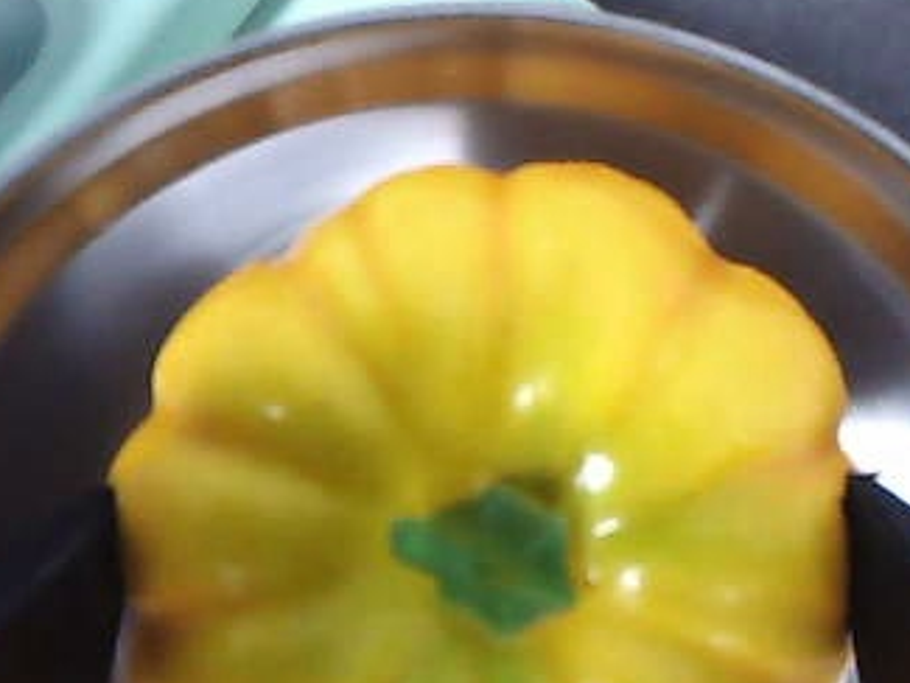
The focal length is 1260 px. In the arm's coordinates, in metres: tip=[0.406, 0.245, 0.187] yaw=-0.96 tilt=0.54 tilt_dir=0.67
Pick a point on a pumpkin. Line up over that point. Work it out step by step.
Pumpkin: at (499, 522)
Going straight down, the gripper lands at: (488, 525)
Gap right in the image ≈ 0.001 m
Gap up in the image ≈ 0.002 m
Image right, in the arm's axes = (cos(yaw), sin(yaw)) = (cos(-0.96), sin(-0.96)) = (0.574, -0.819)
Image up, in the arm's axes = (-sin(yaw), cos(yaw)) = (0.819, 0.574)
Move = gap right * image right + gap up * image up = 0.001 * (0.574, -0.819) + 0.002 * (0.819, 0.574) = (0.002, 0.000) m
Goal = tip + move = (0.406, 0.245) + (0.002, 0.000) = (0.408, 0.245) m
Distance to move = sqrt(0.002^2 + 0.000^2) = 0.002 m
Already lined up (within 0.02 m)? 0.002 < 0.02, so yes
